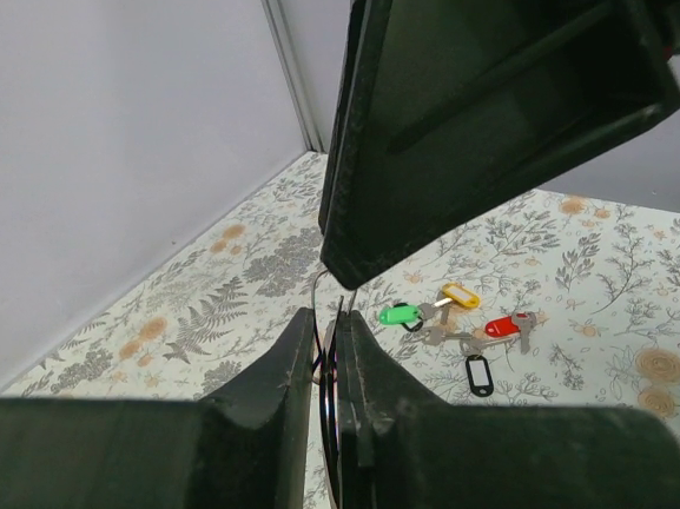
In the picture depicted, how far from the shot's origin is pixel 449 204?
108 mm

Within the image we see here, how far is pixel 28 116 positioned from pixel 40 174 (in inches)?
2.98

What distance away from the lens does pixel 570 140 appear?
0.097 m

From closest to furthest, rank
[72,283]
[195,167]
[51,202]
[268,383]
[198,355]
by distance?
[268,383], [198,355], [51,202], [72,283], [195,167]

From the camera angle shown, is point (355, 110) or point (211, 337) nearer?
point (355, 110)

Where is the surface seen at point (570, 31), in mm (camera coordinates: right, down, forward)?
(43, -42, 86)

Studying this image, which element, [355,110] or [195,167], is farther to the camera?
[195,167]

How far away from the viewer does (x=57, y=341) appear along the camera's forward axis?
666mm

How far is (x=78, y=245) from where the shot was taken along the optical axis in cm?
66.9

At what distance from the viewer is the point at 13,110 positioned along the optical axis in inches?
22.28

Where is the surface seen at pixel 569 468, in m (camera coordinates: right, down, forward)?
(0.016, 0.014, 0.030)

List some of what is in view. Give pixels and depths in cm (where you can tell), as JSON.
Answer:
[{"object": "keyring", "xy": [330, 370]}, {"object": "black tag", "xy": [479, 374], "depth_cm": 45.2}]

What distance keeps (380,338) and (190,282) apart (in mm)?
327

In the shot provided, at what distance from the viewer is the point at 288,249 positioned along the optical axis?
69.7 cm

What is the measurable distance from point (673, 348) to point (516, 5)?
1.500 feet

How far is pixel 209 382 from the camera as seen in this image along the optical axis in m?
0.532

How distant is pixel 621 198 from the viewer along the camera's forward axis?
0.651 m

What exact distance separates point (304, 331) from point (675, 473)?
3.69 inches
